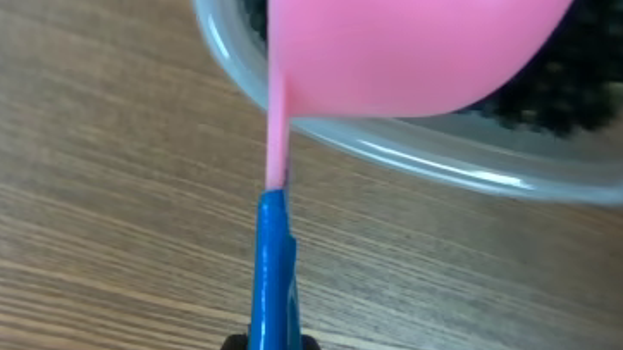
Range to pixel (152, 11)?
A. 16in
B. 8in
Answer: B. 8in
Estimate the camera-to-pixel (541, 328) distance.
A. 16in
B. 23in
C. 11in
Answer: C. 11in
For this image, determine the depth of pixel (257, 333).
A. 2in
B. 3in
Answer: B. 3in
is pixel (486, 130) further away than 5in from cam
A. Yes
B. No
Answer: A. Yes
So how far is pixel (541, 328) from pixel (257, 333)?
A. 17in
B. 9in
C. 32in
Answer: B. 9in
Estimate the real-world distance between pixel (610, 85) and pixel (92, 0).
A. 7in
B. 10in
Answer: A. 7in
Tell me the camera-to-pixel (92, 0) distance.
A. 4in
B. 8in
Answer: B. 8in
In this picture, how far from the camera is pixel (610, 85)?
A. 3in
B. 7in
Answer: B. 7in
